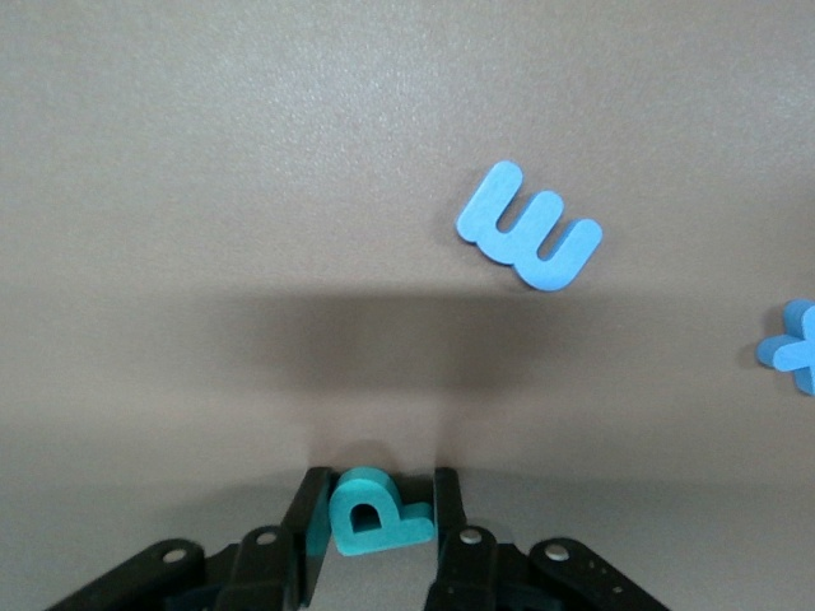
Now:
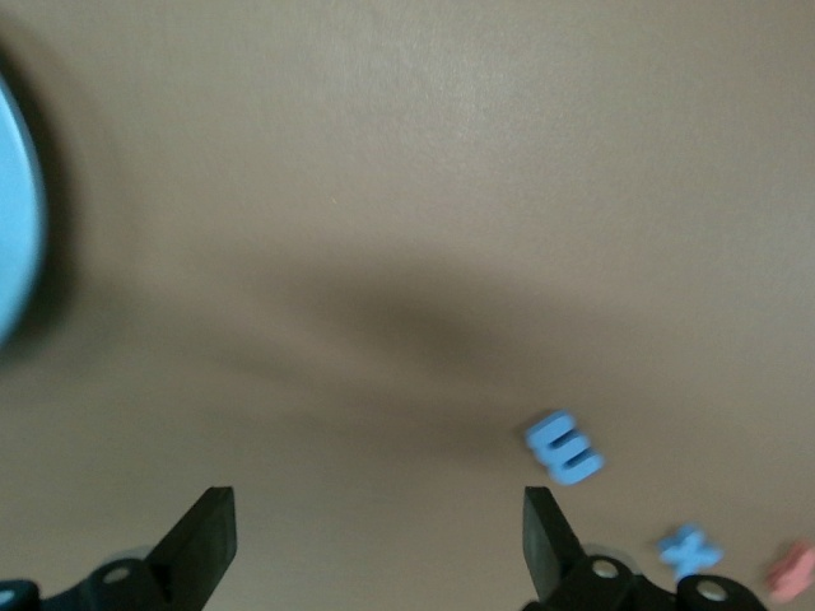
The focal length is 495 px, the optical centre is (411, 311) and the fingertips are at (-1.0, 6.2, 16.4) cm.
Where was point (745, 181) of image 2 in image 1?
out of view
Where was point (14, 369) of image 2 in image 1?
out of view
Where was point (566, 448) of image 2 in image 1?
[526, 223]
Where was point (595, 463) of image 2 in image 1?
[587, 238]
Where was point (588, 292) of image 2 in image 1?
out of view
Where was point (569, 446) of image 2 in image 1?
[530, 218]
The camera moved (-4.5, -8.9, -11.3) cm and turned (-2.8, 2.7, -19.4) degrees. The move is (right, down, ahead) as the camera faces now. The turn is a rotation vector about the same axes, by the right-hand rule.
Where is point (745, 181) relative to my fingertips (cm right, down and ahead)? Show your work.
Match in image 1: out of view, so can't triangulate
Estimated depth: about 22.3 cm
Right of the camera: about 15.2 cm
Down from the camera: about -5.9 cm
From the fingertips = (right, down, depth) - fingertips = (15.2, -5.9, 22.3) - (-1.0, 6.2, 16.4) = (16.2, -12.1, 5.9) cm
Between the fingers? no
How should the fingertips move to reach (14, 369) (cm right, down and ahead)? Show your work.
Match in image 1: out of view, so can't triangulate
Estimated depth: about 24.8 cm
Right of the camera: about -20.1 cm
Down from the camera: about 3.0 cm
From the fingertips = (right, down, depth) - fingertips = (-20.1, 3.0, 24.8) - (-1.0, 6.2, 16.4) = (-19.1, -3.2, 8.4) cm
Between the fingers? no
